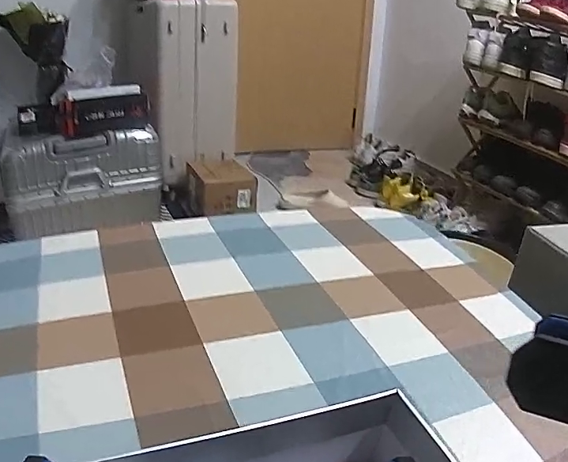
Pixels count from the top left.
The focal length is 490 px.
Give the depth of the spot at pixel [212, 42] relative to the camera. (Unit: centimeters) 154.8 cm
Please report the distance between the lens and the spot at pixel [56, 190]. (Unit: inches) 51.0 in
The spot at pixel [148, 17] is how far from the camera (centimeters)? 153.1 cm
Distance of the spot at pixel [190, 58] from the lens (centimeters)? 153.4 cm
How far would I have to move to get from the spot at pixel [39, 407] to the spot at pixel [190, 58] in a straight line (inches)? 56.8 in
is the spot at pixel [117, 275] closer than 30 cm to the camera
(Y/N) N
